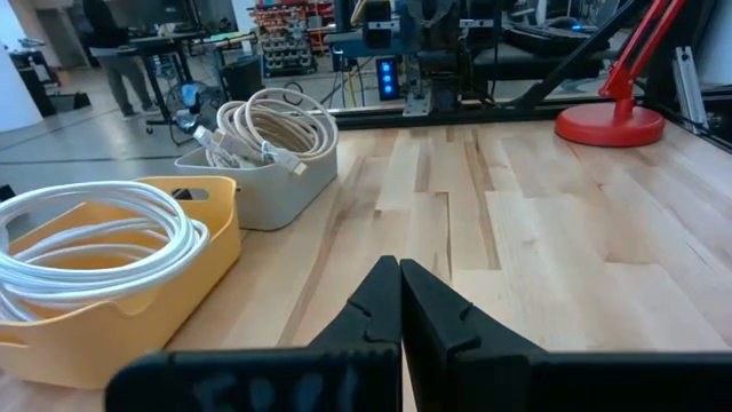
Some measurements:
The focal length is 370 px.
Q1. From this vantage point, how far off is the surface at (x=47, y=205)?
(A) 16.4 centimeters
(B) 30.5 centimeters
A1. (B)

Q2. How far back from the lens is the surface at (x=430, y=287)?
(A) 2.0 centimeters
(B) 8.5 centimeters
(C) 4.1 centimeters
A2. (B)

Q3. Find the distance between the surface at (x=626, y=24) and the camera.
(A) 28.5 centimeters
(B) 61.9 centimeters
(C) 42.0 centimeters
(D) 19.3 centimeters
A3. (B)

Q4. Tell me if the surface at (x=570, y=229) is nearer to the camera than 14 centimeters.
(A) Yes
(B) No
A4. (B)

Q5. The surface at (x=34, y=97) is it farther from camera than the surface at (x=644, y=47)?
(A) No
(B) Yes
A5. (B)

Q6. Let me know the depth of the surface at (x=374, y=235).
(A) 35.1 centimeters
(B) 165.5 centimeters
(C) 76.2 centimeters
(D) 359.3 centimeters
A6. (A)

